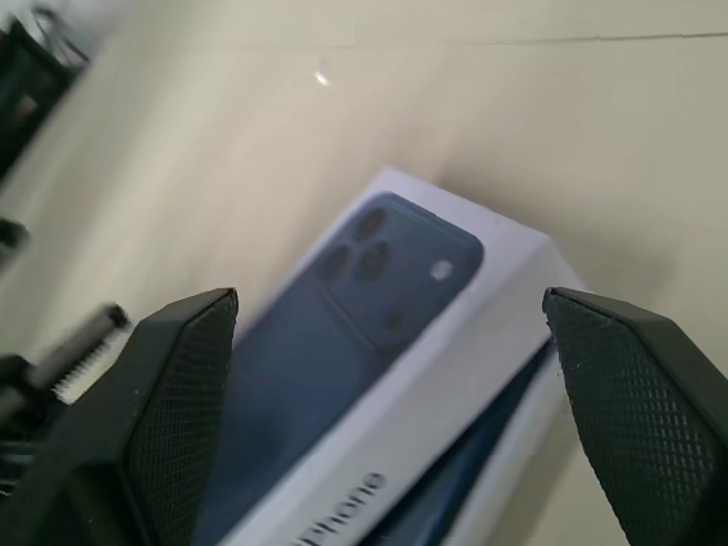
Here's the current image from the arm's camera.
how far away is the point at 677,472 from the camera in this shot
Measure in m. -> 0.065
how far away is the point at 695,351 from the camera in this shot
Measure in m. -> 0.073
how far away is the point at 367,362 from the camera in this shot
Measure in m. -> 0.135
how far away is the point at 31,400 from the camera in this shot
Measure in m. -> 0.188
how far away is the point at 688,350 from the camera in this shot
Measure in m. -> 0.073
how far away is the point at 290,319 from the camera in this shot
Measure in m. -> 0.172
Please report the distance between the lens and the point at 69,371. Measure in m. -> 0.208
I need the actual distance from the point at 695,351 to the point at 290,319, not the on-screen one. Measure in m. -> 0.122
